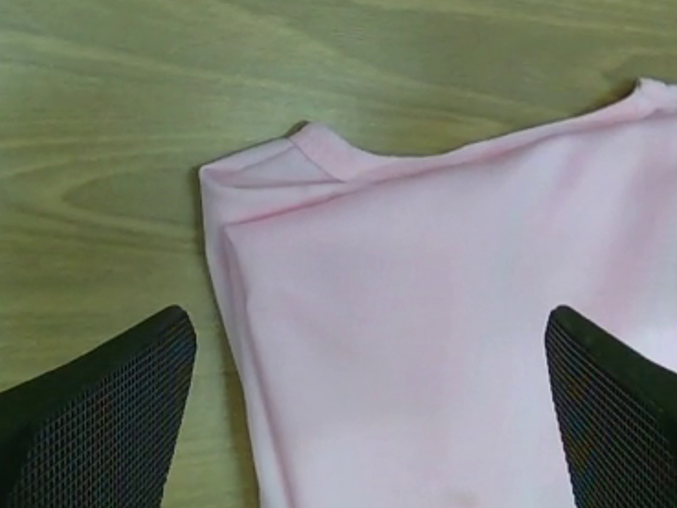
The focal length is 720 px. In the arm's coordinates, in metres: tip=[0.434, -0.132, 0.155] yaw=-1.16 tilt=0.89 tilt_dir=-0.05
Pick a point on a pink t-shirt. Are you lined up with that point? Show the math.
Pink t-shirt: at (483, 389)
Where the gripper would land, going straight down: (213, 253)
Offset right in the image ≈ 0.108 m
Offset up in the image ≈ -0.065 m
Image right, in the arm's axes = (cos(yaw), sin(yaw)) = (cos(-1.16), sin(-1.16)) = (0.399, -0.917)
Image up, in the arm's axes = (-sin(yaw), cos(yaw)) = (0.917, 0.399)
Move = offset right × image right + offset up × image up = 0.108 × (0.399, -0.917) + (-0.065) × (0.917, 0.399) = (-0.017, -0.125) m
Target = tip + move = (0.434, -0.132) + (-0.017, -0.125) = (0.417, -0.257) m
Distance to move = √((-0.017)² + (-0.125)²) = 0.126 m
Lined up (within 0.02 m)? 0.126 ≥ 0.02, so no
